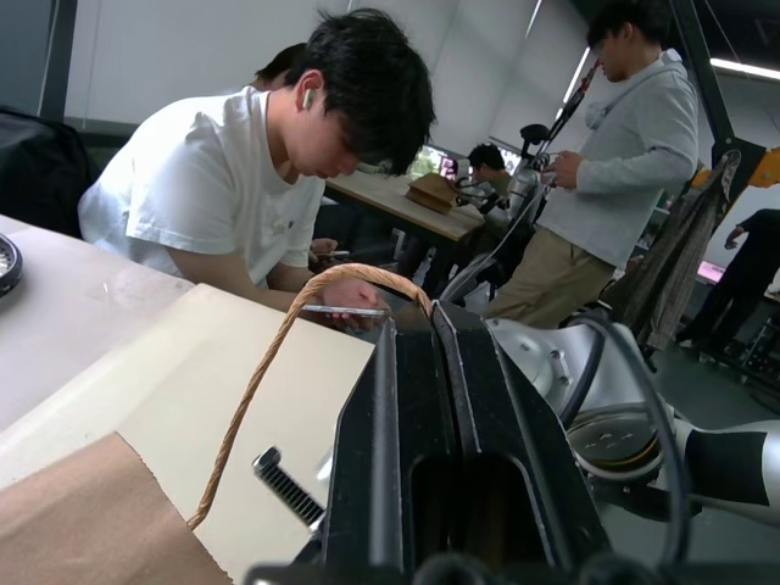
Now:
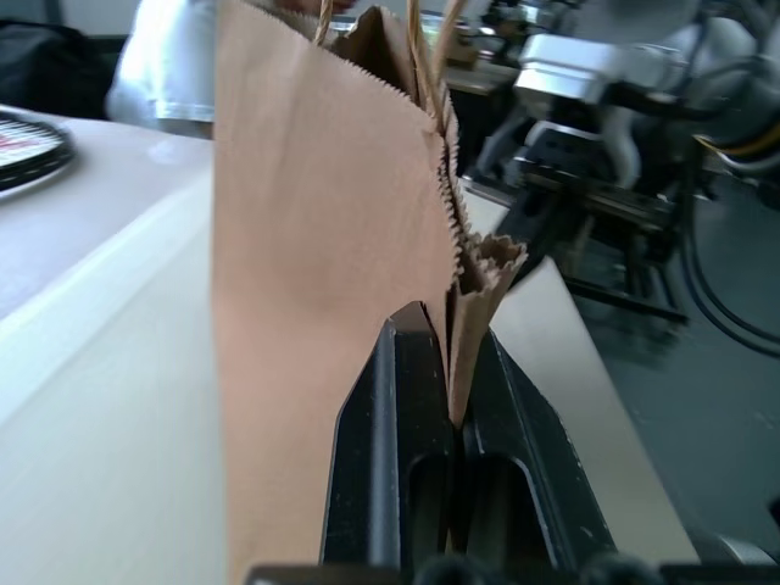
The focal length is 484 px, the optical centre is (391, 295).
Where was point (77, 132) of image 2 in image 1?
[31, 255]
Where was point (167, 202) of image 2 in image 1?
[103, 374]
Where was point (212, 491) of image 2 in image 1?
out of view
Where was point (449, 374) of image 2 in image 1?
on the gripper
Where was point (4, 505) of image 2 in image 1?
out of view
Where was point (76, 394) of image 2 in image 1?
out of view
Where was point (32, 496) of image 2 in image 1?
out of view
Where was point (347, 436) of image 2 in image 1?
on the gripper
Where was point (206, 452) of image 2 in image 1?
out of view
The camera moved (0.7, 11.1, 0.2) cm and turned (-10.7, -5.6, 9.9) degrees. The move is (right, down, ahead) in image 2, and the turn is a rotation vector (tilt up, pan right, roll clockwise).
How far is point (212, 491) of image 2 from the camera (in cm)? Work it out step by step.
Match in image 1: out of view, so can't triangulate
Depth by eye ≈ 20.0 cm
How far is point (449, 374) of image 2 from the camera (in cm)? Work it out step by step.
Match in image 1: it moves with the camera, so can't triangulate
Depth by eye ≈ 6.9 cm
